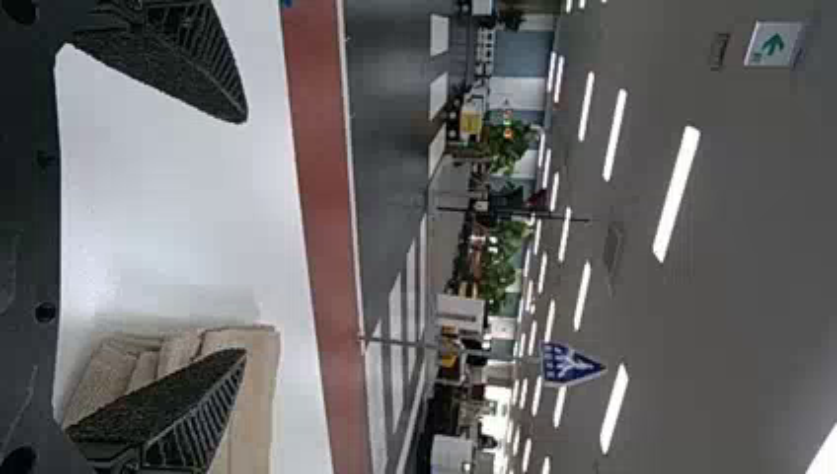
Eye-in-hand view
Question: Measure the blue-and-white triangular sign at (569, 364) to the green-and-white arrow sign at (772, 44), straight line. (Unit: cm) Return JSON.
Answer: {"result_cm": 239.4}

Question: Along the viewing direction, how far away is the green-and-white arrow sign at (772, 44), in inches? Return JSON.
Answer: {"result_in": 93.4}

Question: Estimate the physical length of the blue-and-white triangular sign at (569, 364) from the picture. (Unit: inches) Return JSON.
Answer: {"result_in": 17.5}

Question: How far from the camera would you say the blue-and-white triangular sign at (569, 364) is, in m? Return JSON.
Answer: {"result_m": 3.267}

